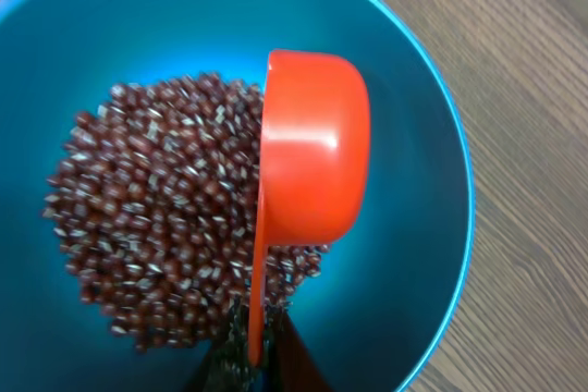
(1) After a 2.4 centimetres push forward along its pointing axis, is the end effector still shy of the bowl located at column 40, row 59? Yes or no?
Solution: yes
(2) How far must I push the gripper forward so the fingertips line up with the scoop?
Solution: Around 2.4 centimetres forward.
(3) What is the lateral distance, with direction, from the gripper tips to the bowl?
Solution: Around 7.9 centimetres to the left.
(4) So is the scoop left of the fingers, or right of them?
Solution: Should be right.
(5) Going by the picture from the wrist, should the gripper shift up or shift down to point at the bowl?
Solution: Head up to aim at the bowl.
